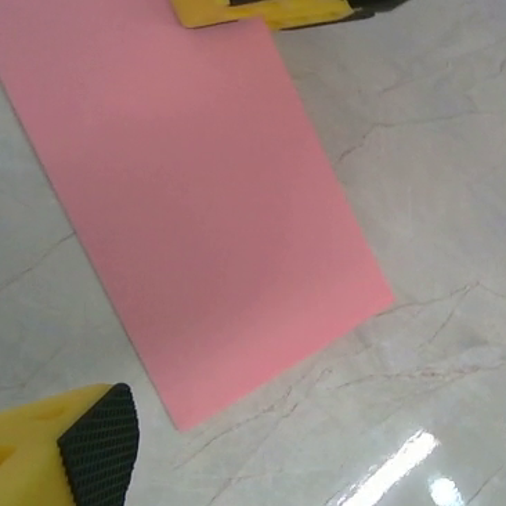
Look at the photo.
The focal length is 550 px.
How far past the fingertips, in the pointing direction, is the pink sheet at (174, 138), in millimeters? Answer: 133 millimeters
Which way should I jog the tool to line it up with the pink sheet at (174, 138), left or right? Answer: Left
